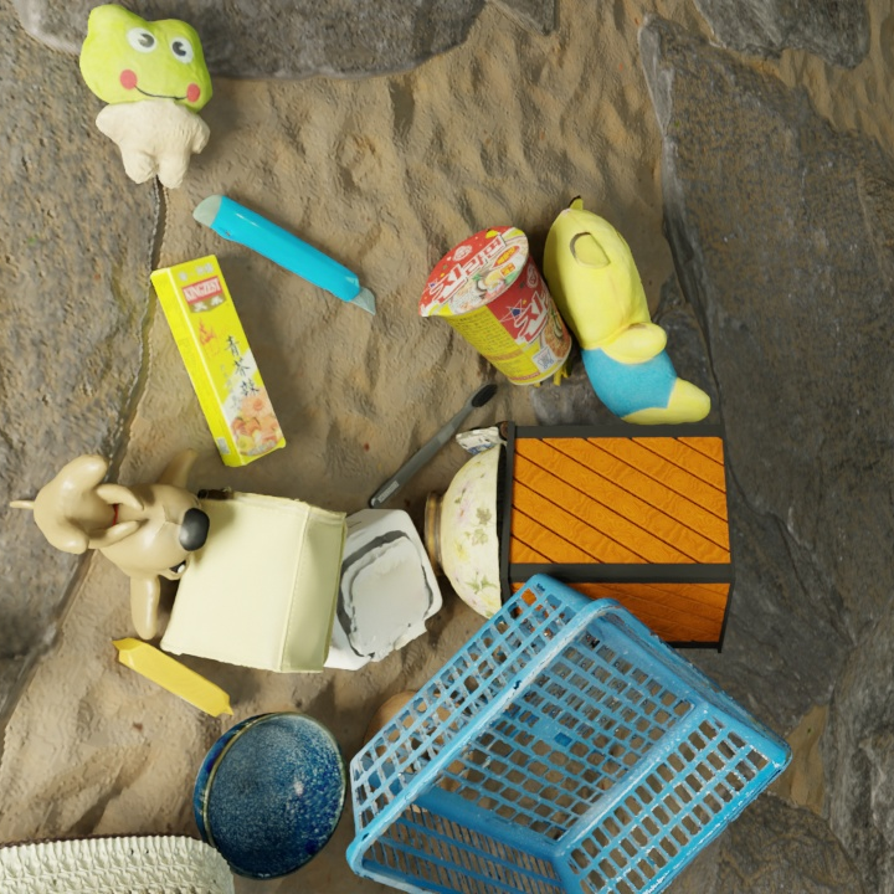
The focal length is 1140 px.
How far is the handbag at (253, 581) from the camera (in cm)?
78.5
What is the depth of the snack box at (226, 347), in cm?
81.5
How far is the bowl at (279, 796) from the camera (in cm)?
80.5
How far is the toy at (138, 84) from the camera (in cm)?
78.0
